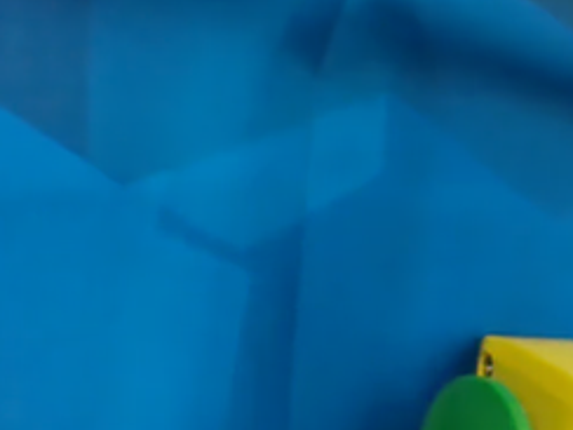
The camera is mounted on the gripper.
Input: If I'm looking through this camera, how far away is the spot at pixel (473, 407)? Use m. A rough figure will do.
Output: 0.28 metres
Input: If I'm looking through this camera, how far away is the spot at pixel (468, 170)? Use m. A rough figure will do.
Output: 0.30 metres
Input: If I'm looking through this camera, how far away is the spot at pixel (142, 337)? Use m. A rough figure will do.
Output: 0.28 metres
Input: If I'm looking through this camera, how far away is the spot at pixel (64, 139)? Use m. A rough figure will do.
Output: 0.27 metres
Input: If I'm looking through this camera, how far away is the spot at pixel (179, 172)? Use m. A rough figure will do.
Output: 0.28 metres
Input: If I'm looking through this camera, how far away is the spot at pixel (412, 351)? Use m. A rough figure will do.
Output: 0.31 metres
